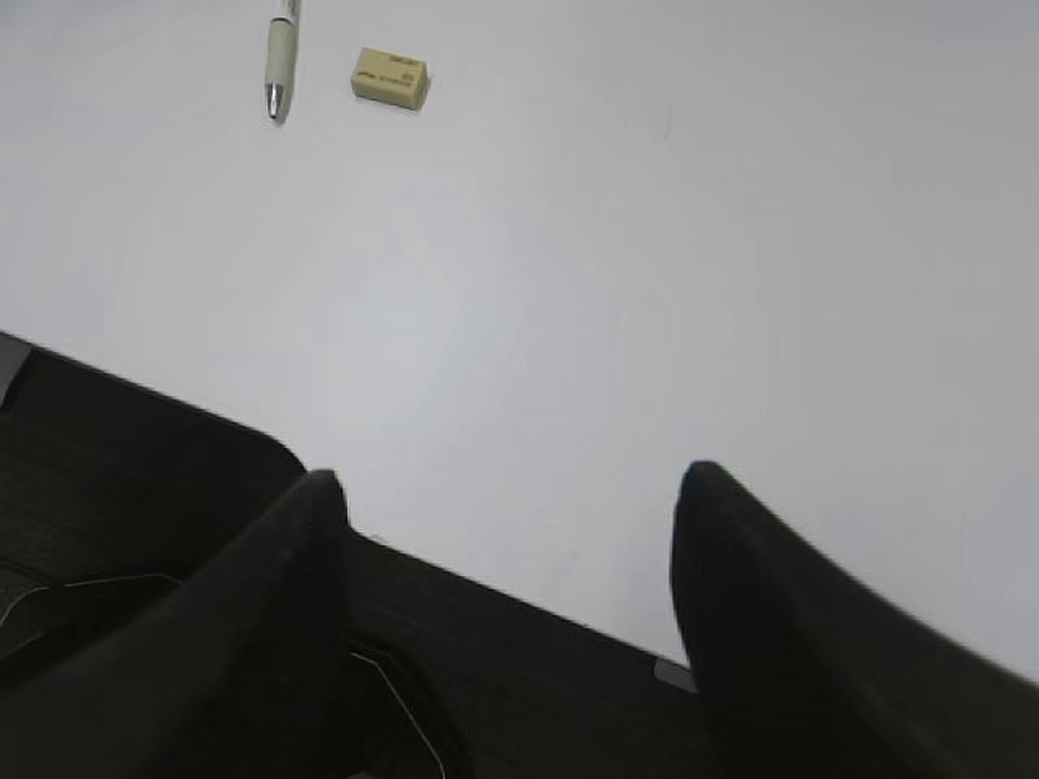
Question: Tell me how wide the boxy yellow eraser is. Report lengths in cm. Just the number.
Answer: 2.3

Question: Please compute the straight-line distance between the boxy yellow eraser seen at 392,80 and the pen seen at 283,36. Report lengths in cm. Just the number.
Answer: 6.1

Question: Length of the boxy yellow eraser (longest side) (cm)? Just the number.
Answer: 3.4

